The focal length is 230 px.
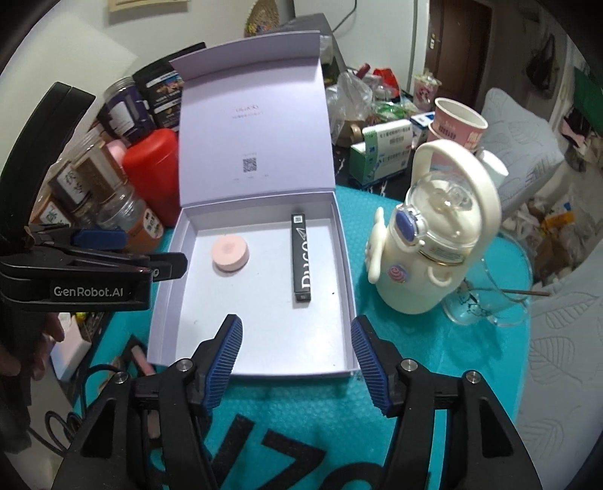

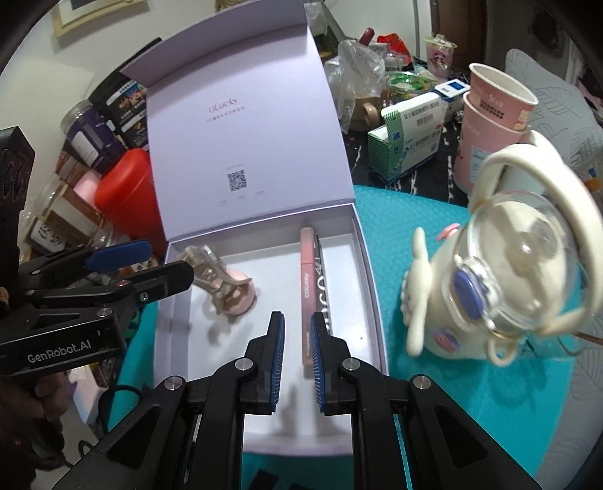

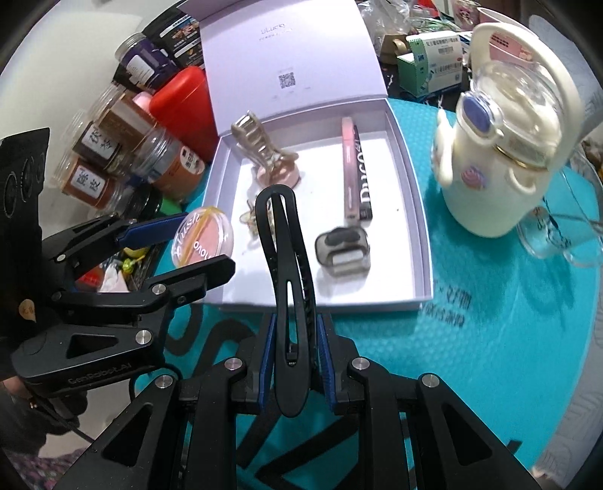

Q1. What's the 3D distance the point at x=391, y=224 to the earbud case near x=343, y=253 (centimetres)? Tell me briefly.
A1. Estimated: 7.1 cm.

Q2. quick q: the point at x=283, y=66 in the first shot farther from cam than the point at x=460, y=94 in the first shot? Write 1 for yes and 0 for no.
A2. 0

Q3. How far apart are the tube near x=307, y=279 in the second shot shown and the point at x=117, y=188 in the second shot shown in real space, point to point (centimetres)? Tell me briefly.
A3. Roughly 24.2 cm in a straight line.

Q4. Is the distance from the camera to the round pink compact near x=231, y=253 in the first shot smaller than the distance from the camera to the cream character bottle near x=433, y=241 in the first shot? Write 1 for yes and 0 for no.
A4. 0

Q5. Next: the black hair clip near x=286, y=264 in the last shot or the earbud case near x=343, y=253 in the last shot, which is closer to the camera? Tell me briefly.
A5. Closer: the black hair clip

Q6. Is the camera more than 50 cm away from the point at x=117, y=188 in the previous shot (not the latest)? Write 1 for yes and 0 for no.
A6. 0

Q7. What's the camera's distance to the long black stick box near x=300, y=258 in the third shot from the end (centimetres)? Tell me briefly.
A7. It's about 28.1 cm away.

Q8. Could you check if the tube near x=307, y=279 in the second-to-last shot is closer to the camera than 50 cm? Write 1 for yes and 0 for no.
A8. 1

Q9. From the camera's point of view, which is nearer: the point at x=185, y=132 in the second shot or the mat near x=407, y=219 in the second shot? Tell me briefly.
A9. Looks like the point at x=185, y=132 in the second shot.

